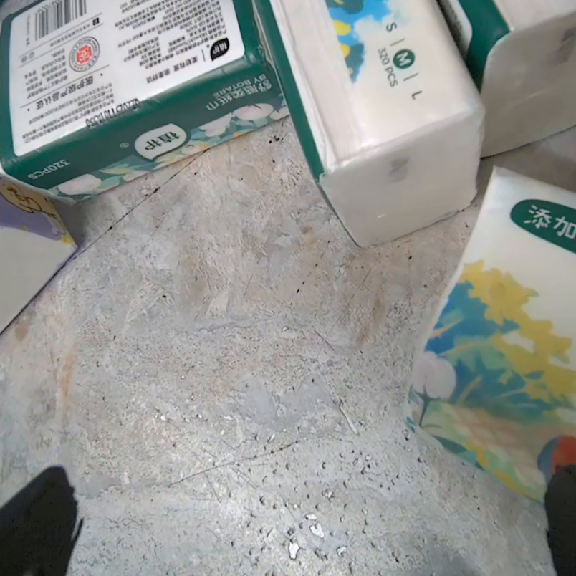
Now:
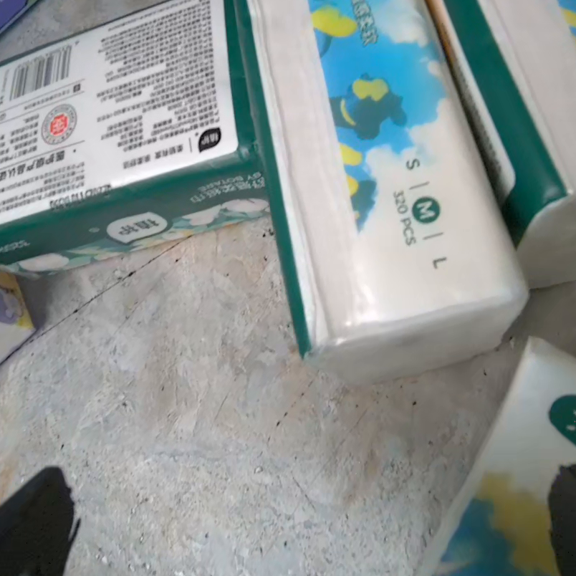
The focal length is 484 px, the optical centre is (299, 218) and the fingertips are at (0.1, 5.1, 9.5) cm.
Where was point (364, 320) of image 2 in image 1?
[362, 146]
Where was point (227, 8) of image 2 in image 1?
out of view
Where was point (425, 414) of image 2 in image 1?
[420, 264]
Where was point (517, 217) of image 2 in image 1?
[476, 65]
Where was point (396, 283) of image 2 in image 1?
[384, 115]
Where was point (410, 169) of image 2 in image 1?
[389, 31]
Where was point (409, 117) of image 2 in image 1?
out of view
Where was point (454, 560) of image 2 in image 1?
[444, 325]
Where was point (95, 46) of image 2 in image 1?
out of view
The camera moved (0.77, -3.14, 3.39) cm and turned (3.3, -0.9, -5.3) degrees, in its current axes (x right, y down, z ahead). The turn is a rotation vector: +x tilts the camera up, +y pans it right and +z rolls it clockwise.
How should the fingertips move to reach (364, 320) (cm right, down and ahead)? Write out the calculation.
Match in image 1: (362, 146)
Lens distortion: small, but non-square pixels can throw off triangulation
Depth by eye ≈ 11.0 cm
Right of the camera ≈ 1.5 cm
Down from the camera ≈ 2.1 cm
Offset = (right, down, depth) - fingertips = (1.5, 2.1, 11.0) - (0.1, 5.1, 9.5) = (1.4, -3.0, 1.5) cm
Between the fingers? no
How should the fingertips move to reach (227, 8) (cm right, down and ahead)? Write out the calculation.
Match in image 1: out of view, so can't triangulate
Depth by eye ≈ 19.5 cm
Right of the camera ≈ -2.9 cm
Down from the camera ≈ -7.9 cm
Offset = (right, down, depth) - fingertips = (-2.9, -7.9, 19.5) - (0.1, 5.1, 9.5) = (-3.0, -13.0, 10.0) cm
Between the fingers? no
